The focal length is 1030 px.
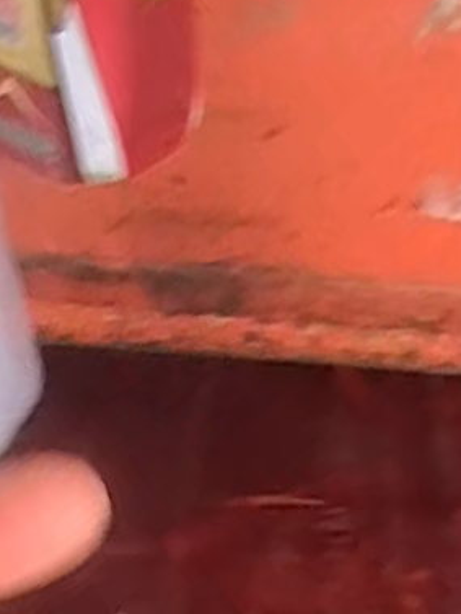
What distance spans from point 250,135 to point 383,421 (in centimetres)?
21.9

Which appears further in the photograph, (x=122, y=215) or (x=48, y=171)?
(x=122, y=215)

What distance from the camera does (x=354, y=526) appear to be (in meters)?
0.502

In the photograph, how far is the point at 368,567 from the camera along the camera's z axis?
19.07 inches

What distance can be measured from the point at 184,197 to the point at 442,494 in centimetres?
21.9

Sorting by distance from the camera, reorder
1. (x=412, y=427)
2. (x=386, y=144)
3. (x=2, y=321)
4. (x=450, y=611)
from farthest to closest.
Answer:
(x=412, y=427), (x=450, y=611), (x=386, y=144), (x=2, y=321)

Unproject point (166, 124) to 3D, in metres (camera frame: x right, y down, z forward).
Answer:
(-0.021, -0.059, 0.334)

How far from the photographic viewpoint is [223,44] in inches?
14.63

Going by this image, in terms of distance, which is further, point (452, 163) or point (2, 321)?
point (452, 163)

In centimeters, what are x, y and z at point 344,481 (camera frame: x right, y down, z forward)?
(5.8, 8.9, 52.5)

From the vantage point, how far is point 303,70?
378 millimetres

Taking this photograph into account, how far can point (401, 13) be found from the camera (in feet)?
1.199

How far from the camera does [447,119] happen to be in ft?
1.273

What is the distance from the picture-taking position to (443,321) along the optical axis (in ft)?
1.419

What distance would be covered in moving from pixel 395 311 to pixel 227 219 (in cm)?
7.9

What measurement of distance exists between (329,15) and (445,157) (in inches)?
2.85

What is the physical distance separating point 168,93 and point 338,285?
0.137 m

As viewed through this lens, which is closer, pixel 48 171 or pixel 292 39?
pixel 48 171

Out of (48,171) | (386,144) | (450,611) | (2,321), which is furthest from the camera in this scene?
(450,611)

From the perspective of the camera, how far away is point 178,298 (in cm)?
43.0

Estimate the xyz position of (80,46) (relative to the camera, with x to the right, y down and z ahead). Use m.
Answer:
(-0.043, -0.074, 0.293)

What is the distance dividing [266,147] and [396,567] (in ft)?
0.700

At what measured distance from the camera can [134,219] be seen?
0.421 metres
